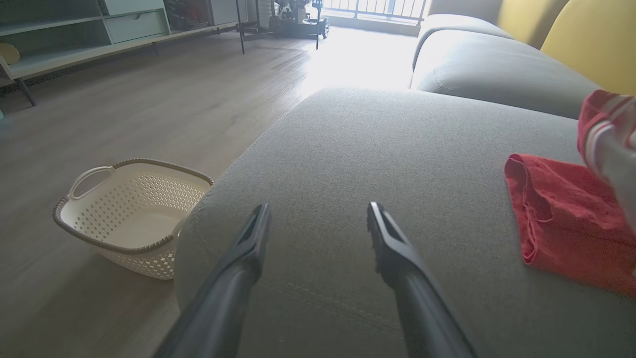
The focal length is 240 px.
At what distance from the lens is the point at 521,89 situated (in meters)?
0.597

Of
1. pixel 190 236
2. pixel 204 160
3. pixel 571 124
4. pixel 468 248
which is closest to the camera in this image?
pixel 468 248

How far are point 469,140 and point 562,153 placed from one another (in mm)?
115

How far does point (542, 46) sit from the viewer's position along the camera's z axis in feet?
3.882

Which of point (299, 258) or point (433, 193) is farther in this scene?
point (433, 193)

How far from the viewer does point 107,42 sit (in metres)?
1.448

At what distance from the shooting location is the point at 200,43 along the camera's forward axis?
2.315m

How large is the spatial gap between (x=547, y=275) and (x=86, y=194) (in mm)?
851

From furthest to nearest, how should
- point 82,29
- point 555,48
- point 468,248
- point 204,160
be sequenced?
point 82,29
point 555,48
point 204,160
point 468,248

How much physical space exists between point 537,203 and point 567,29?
4.569 ft

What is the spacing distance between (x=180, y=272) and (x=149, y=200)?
601mm

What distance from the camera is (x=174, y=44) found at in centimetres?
223.8

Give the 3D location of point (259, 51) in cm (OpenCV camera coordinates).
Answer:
(-49.3, -104.1, 209.7)

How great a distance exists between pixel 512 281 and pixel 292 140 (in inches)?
10.68

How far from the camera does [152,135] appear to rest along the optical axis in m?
1.037

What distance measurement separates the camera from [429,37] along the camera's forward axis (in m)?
1.291

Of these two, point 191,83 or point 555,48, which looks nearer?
point 555,48

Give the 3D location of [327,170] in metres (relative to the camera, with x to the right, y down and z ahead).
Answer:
(0.013, -0.001, 0.276)

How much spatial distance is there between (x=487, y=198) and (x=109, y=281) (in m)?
0.751

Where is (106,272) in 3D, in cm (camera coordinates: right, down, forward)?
(-49.9, 24.1, 55.6)

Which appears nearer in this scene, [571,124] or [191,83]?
[571,124]

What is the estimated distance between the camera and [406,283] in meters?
0.071

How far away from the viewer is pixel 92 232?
59.2cm
